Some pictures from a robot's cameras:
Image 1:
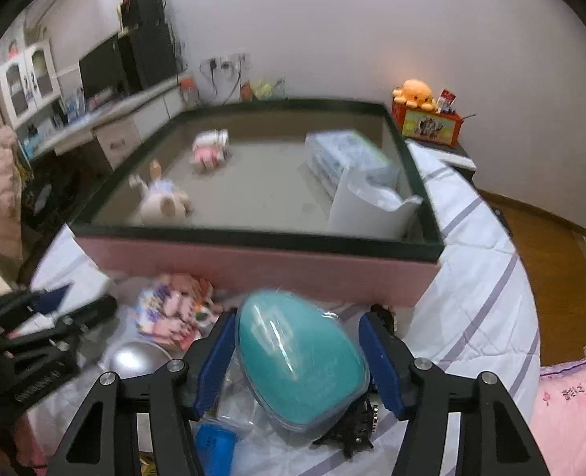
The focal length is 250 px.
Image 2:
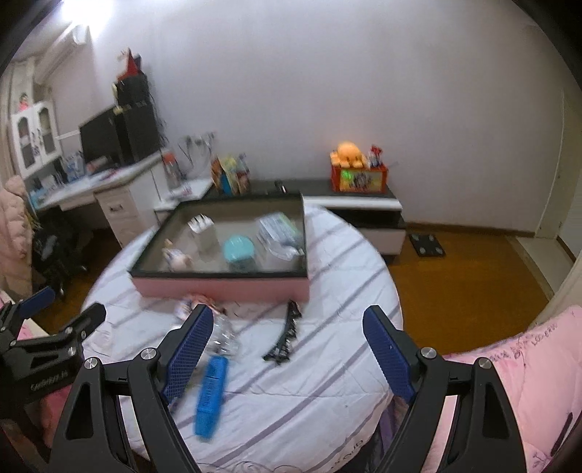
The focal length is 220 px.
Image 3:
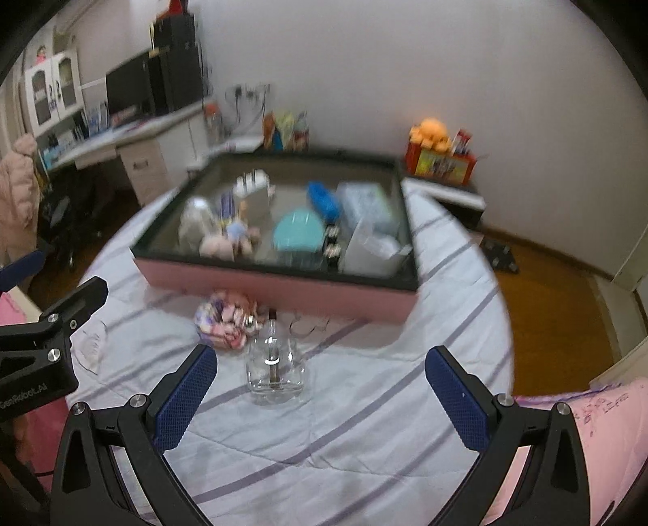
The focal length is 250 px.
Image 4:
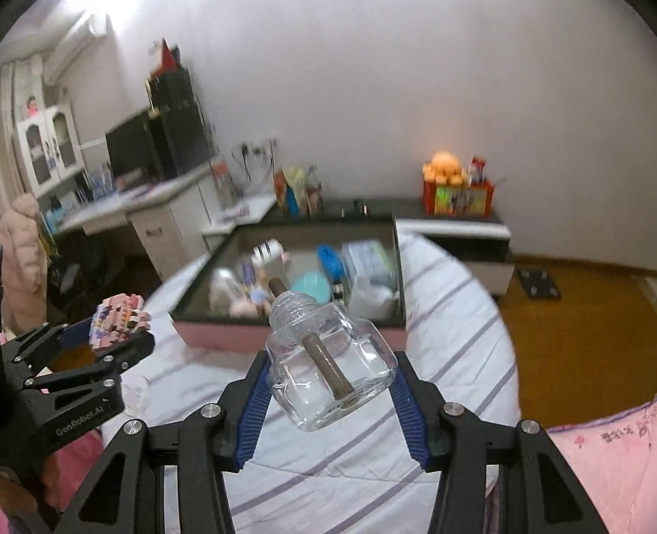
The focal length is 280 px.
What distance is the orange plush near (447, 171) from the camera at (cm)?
109.1 centimetres

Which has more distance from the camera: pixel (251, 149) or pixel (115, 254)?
Pixel (115, 254)

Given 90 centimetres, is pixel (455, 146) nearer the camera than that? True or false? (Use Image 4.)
False

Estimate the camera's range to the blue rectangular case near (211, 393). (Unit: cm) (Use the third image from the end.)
19.5 centimetres

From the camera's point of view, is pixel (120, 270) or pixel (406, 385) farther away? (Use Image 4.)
Pixel (120, 270)

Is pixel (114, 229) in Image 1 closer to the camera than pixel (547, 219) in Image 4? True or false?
True

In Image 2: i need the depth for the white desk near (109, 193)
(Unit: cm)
95.0 centimetres

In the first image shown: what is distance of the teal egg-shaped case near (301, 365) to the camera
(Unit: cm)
8.6 centimetres

